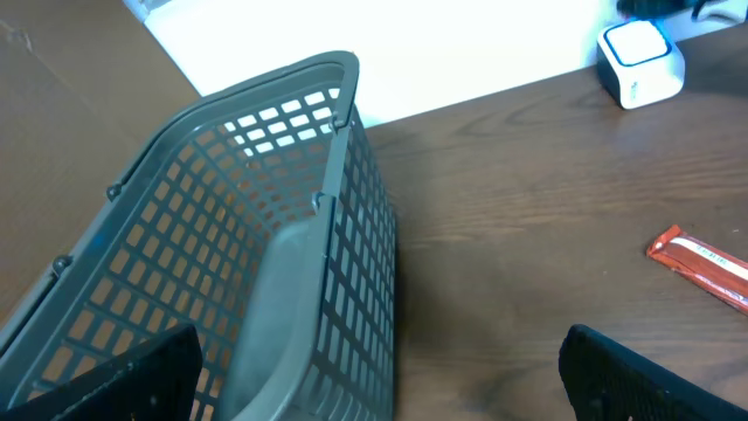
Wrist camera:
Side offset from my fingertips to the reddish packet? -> Right: 13.4 inches
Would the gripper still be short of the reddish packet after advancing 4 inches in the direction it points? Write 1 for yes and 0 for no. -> 1
